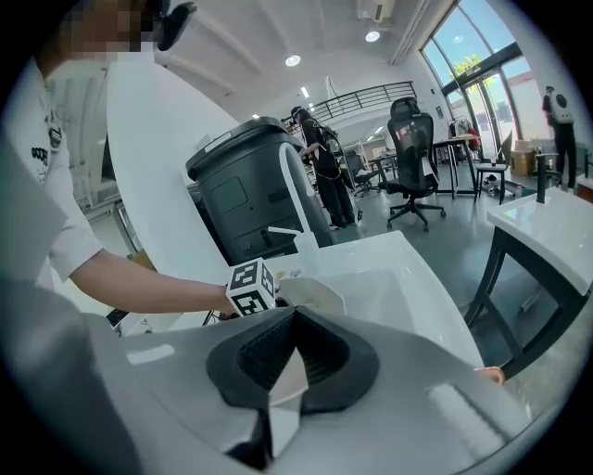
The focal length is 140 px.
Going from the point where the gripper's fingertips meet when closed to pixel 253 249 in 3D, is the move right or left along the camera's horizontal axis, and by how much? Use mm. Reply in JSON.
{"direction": "left", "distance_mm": 199}

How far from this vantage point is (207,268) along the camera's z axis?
539 mm

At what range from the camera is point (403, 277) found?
24.2 cm

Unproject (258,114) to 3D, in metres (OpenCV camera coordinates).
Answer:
(-1.492, -4.748, 4.205)

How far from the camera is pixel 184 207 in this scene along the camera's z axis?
0.493 m

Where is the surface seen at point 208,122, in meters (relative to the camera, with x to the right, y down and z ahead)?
(-1.471, -1.935, 1.703)

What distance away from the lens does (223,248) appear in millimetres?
660

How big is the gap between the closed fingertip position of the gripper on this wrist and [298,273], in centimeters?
30.6

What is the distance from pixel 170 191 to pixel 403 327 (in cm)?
81.3

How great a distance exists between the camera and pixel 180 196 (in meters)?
0.477

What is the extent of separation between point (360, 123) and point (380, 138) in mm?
931

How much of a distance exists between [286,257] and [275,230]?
0.183 meters

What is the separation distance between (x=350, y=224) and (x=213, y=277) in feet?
5.690

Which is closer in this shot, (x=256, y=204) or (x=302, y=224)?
(x=302, y=224)

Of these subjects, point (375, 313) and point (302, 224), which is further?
point (302, 224)

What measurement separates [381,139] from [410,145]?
5075mm

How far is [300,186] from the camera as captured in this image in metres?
0.568

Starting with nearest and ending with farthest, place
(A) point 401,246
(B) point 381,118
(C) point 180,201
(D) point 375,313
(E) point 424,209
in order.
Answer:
1. (D) point 375,313
2. (A) point 401,246
3. (C) point 180,201
4. (E) point 424,209
5. (B) point 381,118

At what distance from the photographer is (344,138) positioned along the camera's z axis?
441.8 cm

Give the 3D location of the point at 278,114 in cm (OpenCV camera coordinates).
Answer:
(-72.9, -484.8, 437.9)

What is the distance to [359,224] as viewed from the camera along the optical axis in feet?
5.799

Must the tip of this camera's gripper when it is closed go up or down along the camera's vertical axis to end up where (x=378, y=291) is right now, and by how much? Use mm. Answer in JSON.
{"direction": "down", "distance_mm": 67}

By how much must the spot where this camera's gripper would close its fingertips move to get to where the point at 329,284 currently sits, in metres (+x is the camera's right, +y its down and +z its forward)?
(0.089, 0.063, 0.236)

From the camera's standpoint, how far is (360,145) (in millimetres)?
4291

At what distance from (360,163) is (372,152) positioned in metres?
2.475

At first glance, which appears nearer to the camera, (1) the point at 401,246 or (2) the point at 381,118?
(1) the point at 401,246

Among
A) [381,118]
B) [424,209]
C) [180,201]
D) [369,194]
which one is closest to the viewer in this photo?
[180,201]
